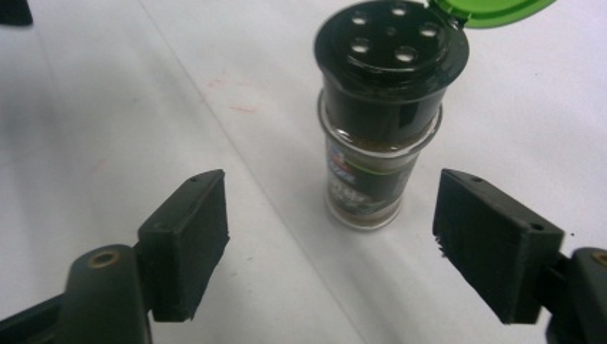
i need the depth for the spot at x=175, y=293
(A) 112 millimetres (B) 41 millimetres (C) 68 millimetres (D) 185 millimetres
C
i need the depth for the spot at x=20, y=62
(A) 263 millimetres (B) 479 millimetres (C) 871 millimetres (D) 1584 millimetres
A
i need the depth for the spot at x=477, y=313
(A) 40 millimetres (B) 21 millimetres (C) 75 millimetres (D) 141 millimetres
D
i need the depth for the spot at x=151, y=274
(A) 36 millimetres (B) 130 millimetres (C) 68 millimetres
C
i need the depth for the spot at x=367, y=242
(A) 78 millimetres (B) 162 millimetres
B
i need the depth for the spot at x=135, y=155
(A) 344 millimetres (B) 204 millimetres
B
